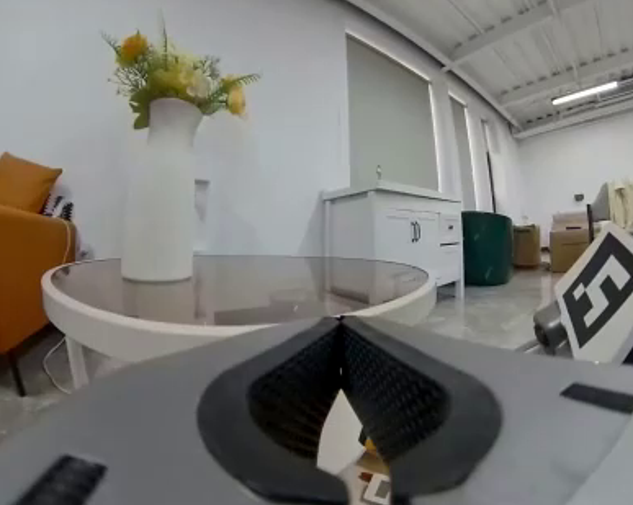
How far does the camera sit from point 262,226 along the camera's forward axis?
1.437 meters

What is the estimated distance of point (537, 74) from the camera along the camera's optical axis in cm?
229.2

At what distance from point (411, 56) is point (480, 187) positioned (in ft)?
7.072

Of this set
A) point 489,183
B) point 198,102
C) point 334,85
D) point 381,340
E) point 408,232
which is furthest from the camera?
point 489,183

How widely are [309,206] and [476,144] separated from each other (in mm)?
3218

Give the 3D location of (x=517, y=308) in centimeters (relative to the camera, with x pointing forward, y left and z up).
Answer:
(130.0, -123.6, -41.6)

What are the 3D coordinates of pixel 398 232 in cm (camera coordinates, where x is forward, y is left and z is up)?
(133.3, -45.5, 9.9)

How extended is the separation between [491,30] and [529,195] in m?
3.395

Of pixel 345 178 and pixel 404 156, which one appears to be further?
pixel 404 156

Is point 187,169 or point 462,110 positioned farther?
point 462,110

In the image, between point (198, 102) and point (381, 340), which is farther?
point (198, 102)

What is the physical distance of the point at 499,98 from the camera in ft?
10.020

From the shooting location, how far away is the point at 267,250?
146.1 centimetres

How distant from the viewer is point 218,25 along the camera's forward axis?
1134 millimetres

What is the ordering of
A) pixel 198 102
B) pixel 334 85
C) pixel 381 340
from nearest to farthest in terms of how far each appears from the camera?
pixel 381 340 < pixel 198 102 < pixel 334 85

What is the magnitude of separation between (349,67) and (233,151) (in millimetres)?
1422

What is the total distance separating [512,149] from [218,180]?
537.1 centimetres

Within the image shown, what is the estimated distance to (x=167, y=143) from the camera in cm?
27.5

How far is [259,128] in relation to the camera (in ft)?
4.510

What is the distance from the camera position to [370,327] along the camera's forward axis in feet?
0.334

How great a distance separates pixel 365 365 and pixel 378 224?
1.212 meters

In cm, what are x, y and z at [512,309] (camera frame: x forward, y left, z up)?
(129.3, -118.6, -41.7)

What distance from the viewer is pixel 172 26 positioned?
3.280ft
